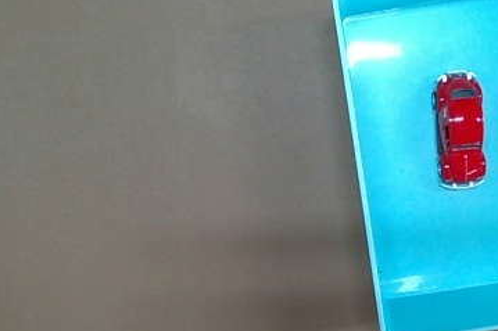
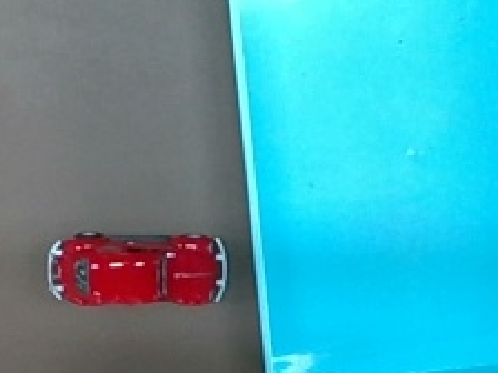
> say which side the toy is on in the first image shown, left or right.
right
